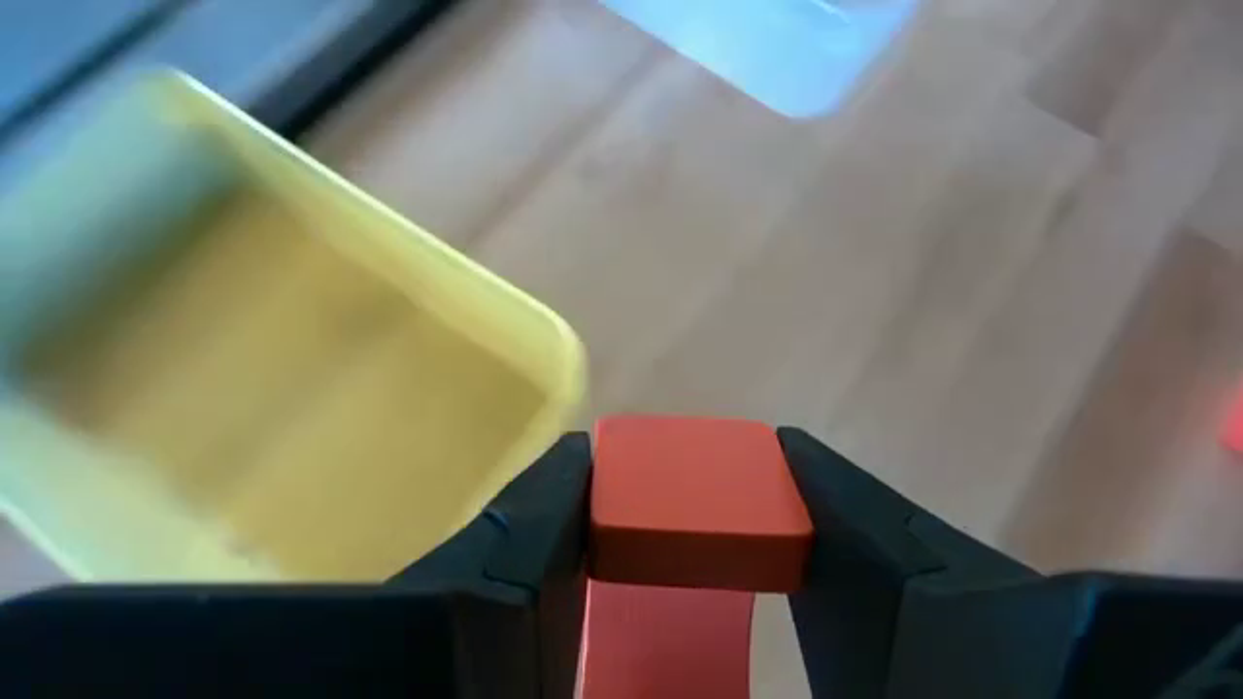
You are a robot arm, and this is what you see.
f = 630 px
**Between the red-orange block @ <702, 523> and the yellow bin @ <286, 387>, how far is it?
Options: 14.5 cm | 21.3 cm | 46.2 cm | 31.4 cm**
21.3 cm

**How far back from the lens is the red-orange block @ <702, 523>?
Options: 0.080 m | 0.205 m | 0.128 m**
0.080 m

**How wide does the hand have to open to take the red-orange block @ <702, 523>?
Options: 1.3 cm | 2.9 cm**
2.9 cm

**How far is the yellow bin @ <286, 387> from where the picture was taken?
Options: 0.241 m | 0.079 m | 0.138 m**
0.241 m

